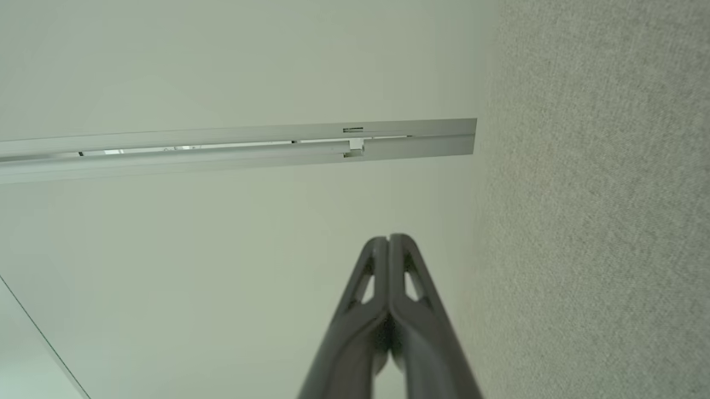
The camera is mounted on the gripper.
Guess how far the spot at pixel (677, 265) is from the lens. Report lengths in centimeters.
15.8 cm
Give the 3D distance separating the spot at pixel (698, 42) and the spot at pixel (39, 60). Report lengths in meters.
0.736 m
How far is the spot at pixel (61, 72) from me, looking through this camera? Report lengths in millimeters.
609 mm
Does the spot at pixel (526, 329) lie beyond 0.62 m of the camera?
nope
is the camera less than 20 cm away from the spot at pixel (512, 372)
nope
